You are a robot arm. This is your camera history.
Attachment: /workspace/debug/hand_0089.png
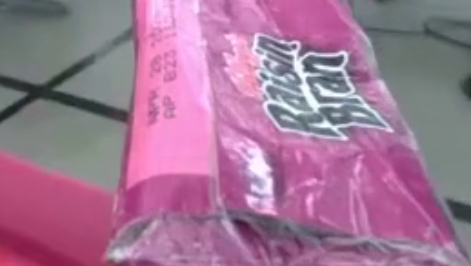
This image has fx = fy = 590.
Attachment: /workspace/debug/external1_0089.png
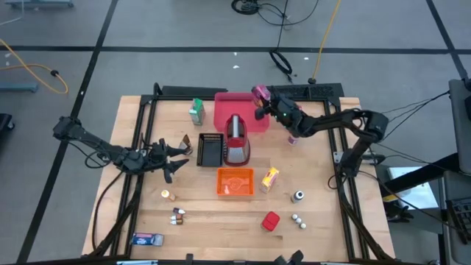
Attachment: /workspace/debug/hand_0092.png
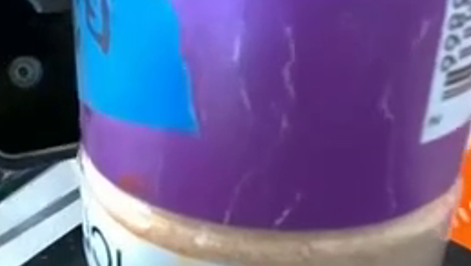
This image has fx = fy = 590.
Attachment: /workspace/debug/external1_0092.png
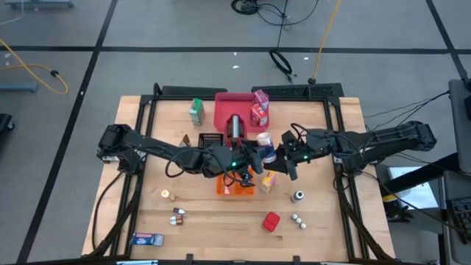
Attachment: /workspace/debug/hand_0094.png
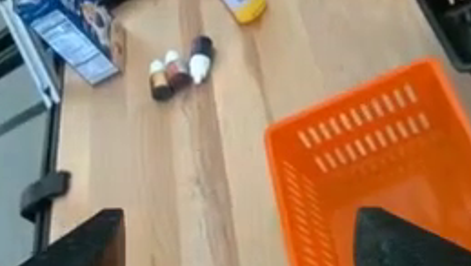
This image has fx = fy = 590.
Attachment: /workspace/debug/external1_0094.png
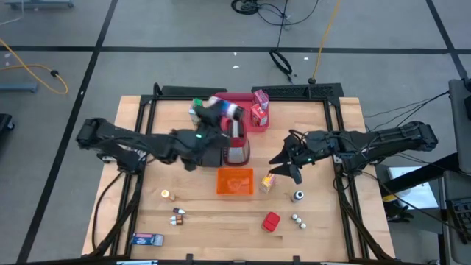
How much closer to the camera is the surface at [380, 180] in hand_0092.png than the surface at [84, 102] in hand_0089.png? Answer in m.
2.01 metres
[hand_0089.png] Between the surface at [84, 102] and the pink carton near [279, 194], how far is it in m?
about 2.08 metres
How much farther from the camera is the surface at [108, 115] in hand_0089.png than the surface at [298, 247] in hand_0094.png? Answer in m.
1.66 metres
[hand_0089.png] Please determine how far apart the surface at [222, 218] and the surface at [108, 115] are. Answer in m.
about 1.98 metres
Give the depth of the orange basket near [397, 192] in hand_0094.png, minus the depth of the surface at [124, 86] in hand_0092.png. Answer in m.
0.32 metres
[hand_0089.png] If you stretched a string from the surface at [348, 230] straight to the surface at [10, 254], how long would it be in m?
about 0.28 metres
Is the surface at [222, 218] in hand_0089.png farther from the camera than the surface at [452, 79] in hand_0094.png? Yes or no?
no
